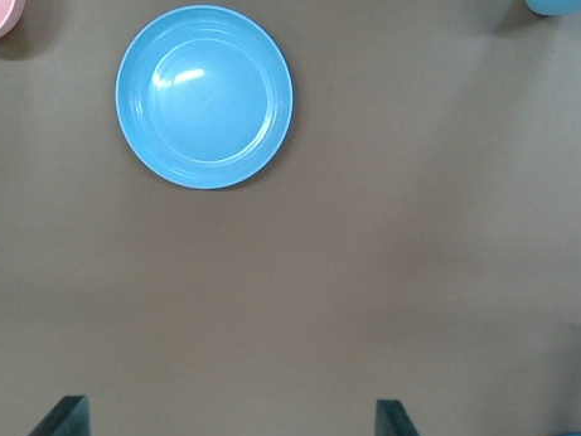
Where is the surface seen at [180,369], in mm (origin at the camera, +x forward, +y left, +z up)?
(620, 142, -197)

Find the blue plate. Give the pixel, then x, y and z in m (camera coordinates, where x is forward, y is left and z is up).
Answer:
[206, 96], at (0.561, 0.097, 0.140)

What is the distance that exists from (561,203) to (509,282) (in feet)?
0.361

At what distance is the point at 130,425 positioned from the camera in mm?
634

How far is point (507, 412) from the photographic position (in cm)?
62.6

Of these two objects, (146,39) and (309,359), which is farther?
(309,359)

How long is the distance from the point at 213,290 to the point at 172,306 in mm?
58

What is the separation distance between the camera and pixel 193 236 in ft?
1.943

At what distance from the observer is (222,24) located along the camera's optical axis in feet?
1.783

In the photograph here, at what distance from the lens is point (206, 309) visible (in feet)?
1.991

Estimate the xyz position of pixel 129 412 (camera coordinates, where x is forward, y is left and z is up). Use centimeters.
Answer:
(63.1, 21.5, -26.0)

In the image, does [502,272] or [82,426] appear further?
[502,272]

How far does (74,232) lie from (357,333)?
0.373 meters

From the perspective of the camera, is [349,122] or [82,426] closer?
[82,426]

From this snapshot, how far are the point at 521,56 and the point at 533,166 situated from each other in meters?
0.125

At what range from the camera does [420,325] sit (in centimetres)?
60.8

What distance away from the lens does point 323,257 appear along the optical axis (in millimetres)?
595

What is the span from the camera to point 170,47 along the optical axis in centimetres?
55.0
